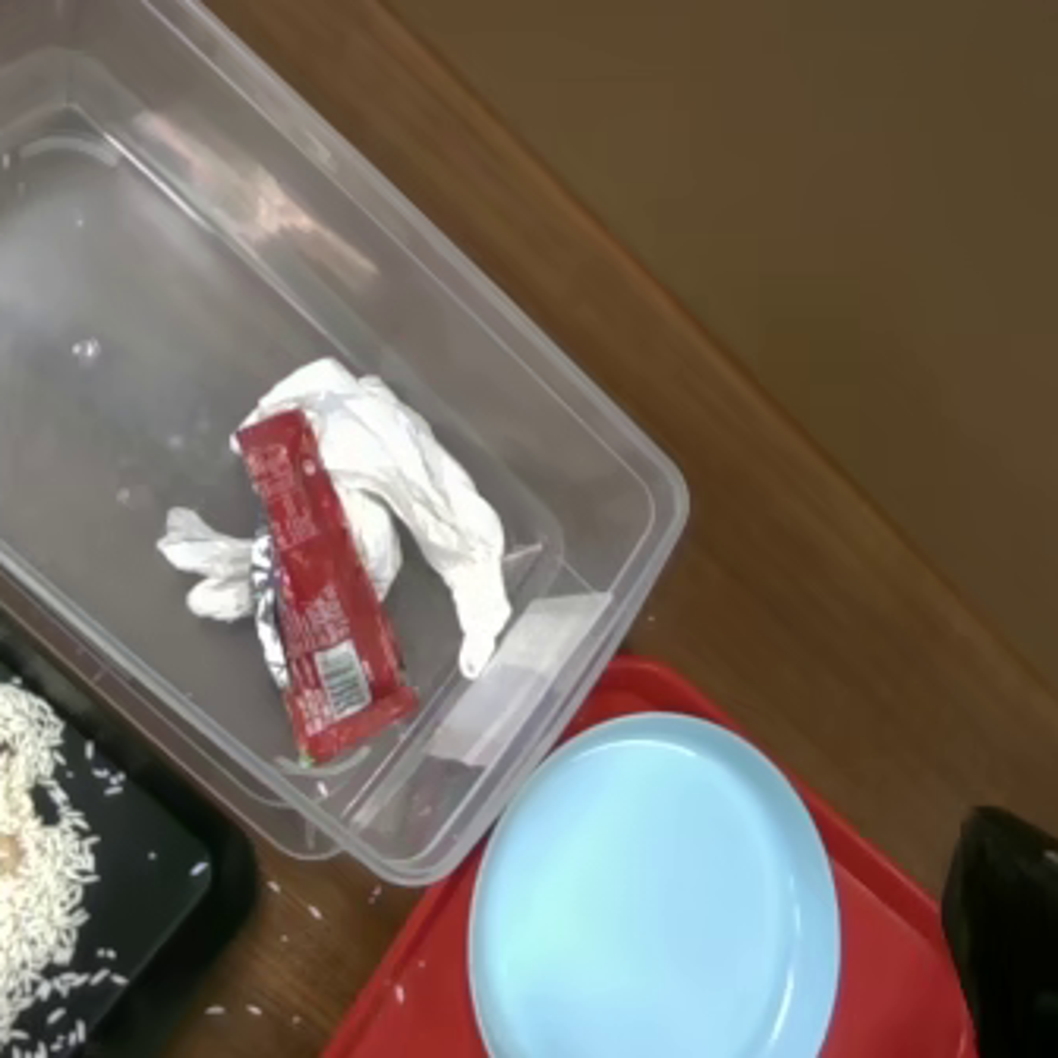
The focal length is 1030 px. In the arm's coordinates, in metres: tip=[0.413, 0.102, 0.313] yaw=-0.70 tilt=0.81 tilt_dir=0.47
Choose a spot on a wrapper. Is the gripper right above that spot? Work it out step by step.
Wrapper: pixel (325, 574)
Going straight down, the gripper lands at: (129, 803)
Error right in the picture ≈ 0.062 m
Error up in the picture ≈ 0.086 m
Picture right, in the arm's axes = (cos(yaw), sin(yaw)) = (cos(-0.70), sin(-0.70)) = (0.765, -0.644)
Picture up, in the arm's axes = (-sin(yaw), cos(yaw)) = (0.644, 0.765)
Move = error right × picture right + error up × picture up = 0.062 × (0.765, -0.644) + 0.086 × (0.644, 0.765) = (0.103, 0.026) m
Goal = tip + move = (0.413, 0.102) + (0.103, 0.026) = (0.516, 0.128) m
Length of the move = √(0.103² + 0.026²) = 0.106 m
Lined up (within 0.02 m)? 0.106 ≥ 0.02, so no
